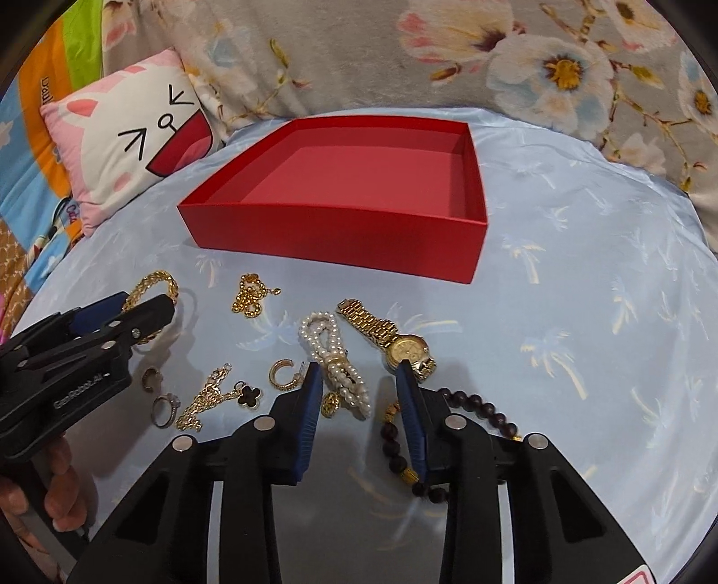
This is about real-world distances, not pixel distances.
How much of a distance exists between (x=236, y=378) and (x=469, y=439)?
0.414 ft

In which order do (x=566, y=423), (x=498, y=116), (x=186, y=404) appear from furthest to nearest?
(x=498, y=116) → (x=186, y=404) → (x=566, y=423)

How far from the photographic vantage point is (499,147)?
0.965 feet

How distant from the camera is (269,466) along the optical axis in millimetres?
63

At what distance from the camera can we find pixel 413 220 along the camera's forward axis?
0.147 meters

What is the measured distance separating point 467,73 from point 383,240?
38.5 cm

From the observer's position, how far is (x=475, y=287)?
0.575ft

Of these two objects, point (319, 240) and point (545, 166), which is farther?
point (545, 166)

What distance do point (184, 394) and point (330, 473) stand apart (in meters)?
0.098

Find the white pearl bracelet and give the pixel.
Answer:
(337,359)

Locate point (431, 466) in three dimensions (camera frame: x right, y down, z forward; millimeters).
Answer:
(19, 43, 62)

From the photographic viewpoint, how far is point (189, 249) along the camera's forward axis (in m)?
0.229

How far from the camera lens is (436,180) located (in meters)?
0.270

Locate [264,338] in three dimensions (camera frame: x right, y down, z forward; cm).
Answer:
(-5.8, 2.2, 16.0)

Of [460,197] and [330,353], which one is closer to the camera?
[330,353]

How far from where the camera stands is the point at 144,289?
0.536ft

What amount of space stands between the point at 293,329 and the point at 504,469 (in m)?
0.134

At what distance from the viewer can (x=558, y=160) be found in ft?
0.871
